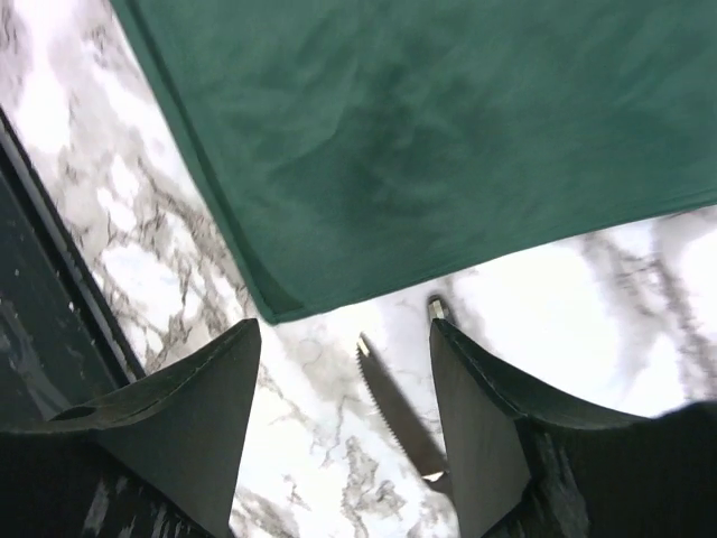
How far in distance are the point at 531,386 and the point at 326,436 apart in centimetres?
21.8

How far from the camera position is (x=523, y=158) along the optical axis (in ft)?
0.682

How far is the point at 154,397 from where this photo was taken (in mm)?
84

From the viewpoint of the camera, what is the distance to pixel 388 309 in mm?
245

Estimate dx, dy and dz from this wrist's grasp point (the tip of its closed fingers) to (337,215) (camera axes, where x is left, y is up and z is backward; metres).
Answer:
(0.006, 0.048, -0.079)

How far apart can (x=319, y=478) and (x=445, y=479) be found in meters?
0.083

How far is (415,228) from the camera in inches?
8.89

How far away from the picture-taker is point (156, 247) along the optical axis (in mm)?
247

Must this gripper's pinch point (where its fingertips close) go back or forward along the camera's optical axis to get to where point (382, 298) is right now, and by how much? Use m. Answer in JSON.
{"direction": "forward", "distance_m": 0.094}

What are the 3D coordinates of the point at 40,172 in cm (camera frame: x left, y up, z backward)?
(17.6, 5.5, -23.9)

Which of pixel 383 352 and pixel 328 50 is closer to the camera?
pixel 328 50

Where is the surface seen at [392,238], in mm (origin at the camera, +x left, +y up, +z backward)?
(-16, 17, -229)

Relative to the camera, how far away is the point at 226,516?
0.111 metres

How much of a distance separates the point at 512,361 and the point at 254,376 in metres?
0.164

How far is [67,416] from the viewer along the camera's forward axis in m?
0.074

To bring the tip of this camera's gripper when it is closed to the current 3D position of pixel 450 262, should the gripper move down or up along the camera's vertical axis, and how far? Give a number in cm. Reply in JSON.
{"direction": "up", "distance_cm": 2.4}

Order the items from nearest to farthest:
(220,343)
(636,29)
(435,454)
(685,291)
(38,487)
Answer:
1. (38,487)
2. (220,343)
3. (636,29)
4. (685,291)
5. (435,454)

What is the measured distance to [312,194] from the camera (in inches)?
8.89

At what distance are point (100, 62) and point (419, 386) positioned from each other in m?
0.241

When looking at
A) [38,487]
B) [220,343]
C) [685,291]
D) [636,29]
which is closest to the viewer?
[38,487]

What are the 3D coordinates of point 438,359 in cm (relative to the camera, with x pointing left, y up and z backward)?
(-2.3, -2.7, -13.4)

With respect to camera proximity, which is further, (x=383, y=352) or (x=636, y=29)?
(x=383, y=352)

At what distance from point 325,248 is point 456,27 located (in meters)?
0.121

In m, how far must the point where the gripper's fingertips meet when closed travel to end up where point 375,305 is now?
0.097

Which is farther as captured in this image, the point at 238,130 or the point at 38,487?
the point at 238,130

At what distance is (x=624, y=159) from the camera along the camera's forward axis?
20.3 cm

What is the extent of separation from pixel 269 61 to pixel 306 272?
10.7cm
